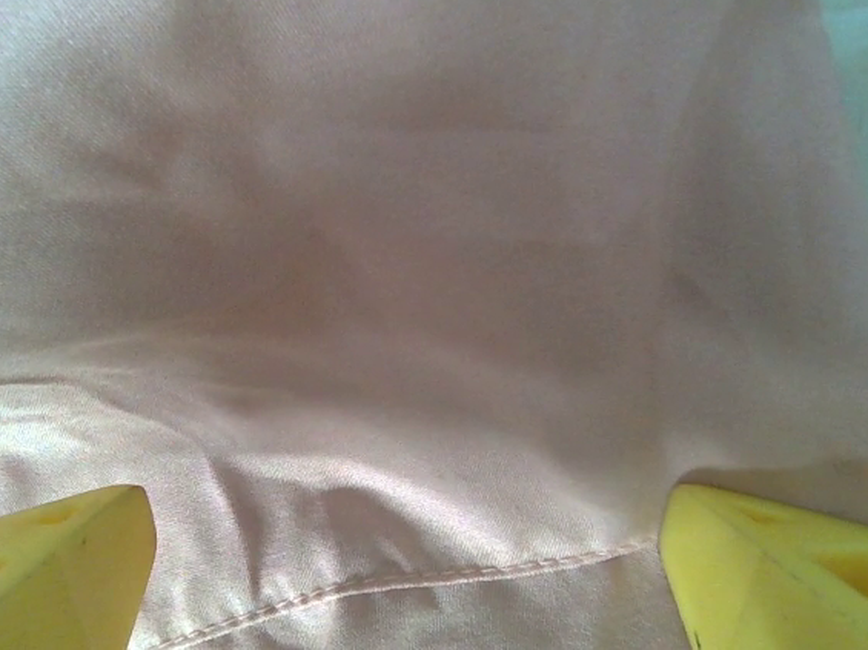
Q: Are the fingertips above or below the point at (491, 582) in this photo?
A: above
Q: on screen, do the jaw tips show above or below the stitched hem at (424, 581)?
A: above
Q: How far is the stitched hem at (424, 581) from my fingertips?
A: 20 millimetres
